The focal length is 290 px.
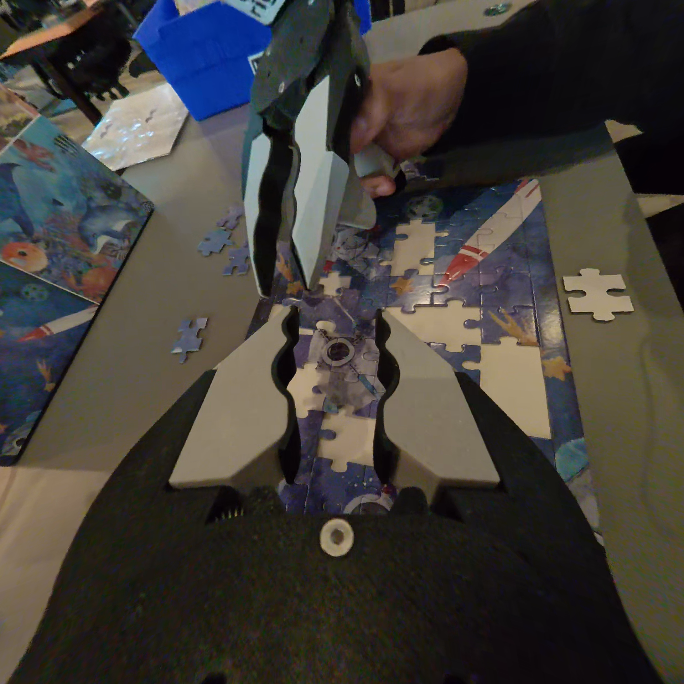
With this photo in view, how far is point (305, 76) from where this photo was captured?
0.486 ft

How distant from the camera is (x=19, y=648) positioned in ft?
0.531

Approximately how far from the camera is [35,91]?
3.187 meters

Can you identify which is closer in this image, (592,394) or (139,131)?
(592,394)

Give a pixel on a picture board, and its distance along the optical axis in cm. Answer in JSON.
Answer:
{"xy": [55, 259], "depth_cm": 26.4}

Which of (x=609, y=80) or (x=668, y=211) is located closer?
(x=609, y=80)

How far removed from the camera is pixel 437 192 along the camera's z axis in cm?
25.0

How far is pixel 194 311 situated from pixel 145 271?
98 mm

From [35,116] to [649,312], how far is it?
0.515 m

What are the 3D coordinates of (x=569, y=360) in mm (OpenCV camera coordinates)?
(129, 10, 163)

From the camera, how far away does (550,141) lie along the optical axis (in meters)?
0.245

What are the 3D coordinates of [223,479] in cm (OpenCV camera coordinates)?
(-2.6, 3.0, 6.3)

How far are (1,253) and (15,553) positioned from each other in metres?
0.226

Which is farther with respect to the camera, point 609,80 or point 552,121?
point 552,121

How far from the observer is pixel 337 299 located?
223 millimetres

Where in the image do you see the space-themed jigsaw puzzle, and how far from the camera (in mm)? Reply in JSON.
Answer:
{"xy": [511, 296], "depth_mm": 189}

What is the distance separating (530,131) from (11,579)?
491 millimetres

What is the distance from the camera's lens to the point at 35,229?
25.7cm

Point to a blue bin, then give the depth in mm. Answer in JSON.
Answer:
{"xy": [207, 55], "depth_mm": 379}

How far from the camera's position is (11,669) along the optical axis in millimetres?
158
